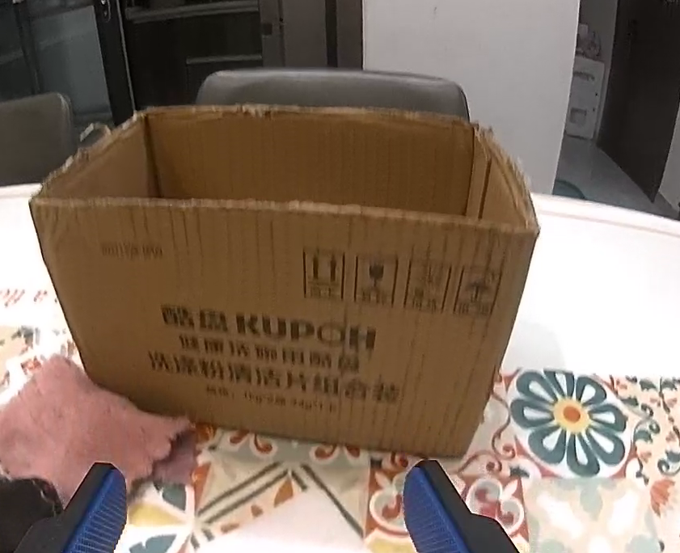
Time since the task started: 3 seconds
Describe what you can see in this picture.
An open cardboard box printed with Chinese text stands on a white table with a colourful patterned covering, beside a pink cloth, with chairs and a room behind it.
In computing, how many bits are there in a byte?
Eight bits
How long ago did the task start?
3 seconds
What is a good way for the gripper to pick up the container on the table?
Pinch one of its thin upper walls at the rim and lift slowly, keeping it upright.
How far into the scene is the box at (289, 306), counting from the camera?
About 21.7 centimeters.
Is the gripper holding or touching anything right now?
No, the gripper's fingers are open with nothing held between them.
